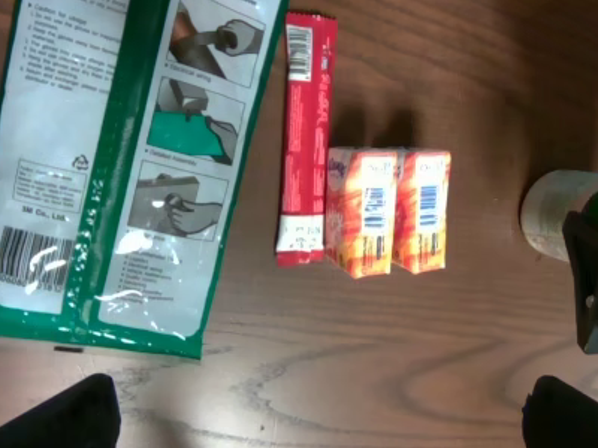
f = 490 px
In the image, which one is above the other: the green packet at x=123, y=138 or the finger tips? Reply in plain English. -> In the image, the green packet at x=123, y=138 is above the finger tips.
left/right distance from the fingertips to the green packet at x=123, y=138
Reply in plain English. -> 10.7 centimeters to the left, more or less.
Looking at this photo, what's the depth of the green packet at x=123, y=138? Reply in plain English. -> It's roughly 26.6 centimeters from the lens.
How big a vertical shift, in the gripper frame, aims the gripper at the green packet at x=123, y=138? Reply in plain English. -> That's 0.1 centimeters up, gripper frame.
